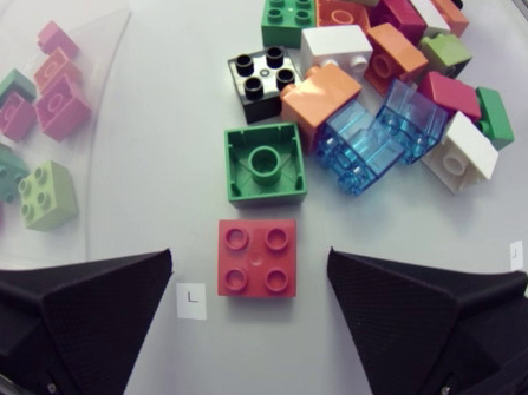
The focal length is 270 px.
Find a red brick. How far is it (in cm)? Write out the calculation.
Location: (256, 257)
Edges: (217, 258), (295, 258)
Size in pixels = 295 - 217 = 78 px
Actual size ~ 3.1 cm
Depth = focal length * actual size / size in pixels = 270 * 3.1 / 78 = 10.7 cm
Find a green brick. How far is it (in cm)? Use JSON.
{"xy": [262, 163], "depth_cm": 11.7}
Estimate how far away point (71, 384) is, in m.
0.038
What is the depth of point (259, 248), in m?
0.104
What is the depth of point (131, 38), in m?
0.170
